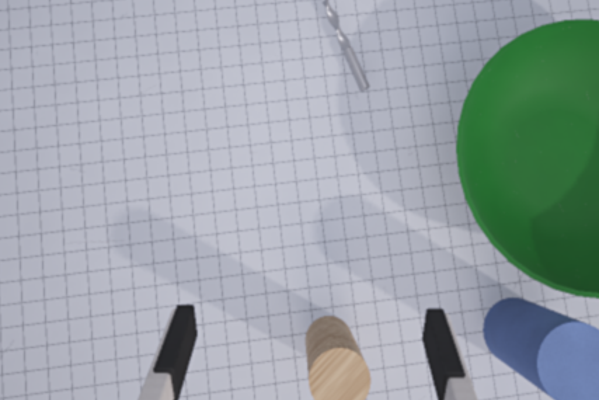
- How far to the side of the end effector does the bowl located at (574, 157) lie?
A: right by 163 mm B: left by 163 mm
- A: right by 163 mm
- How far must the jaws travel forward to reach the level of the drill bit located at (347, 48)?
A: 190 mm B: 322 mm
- A: 190 mm
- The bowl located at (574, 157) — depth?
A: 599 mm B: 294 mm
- B: 294 mm
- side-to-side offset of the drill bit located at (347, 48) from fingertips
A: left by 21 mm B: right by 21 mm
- B: right by 21 mm
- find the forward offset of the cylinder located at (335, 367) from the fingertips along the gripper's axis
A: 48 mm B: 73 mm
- A: 48 mm
